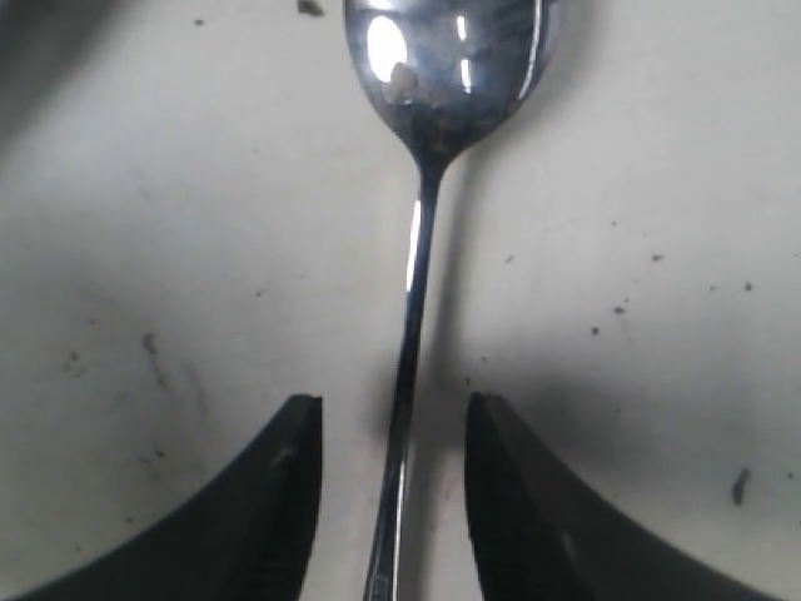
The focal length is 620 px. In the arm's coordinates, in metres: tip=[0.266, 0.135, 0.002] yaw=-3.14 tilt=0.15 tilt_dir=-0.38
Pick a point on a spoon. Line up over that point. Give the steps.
Spoon: pixel (446, 68)
Spot straight below the gripper: (403, 405)
Gap right in the picture ≈ 0.006 m
Gap up in the picture ≈ 0.068 m
Picture right, in the arm's axes = (cos(yaw), sin(yaw)) = (cos(-3.14), sin(-3.14)) = (-1.000, -0.002)
Picture up, in the arm's axes = (-sin(yaw), cos(yaw)) = (0.002, -1.000)
Move = gap right × picture right + gap up × picture up = 0.006 × (-1.000, -0.002) + 0.068 × (0.002, -1.000) = (-0.006, -0.068) m
Goal = tip + move = (0.266, 0.135) + (-0.006, -0.068) = (0.260, 0.067) m
Distance to move = √((-0.006)² + (-0.068)²) = 0.068 m
Lined up already (within 0.02 m)? 0.068 ≥ 0.02, so no
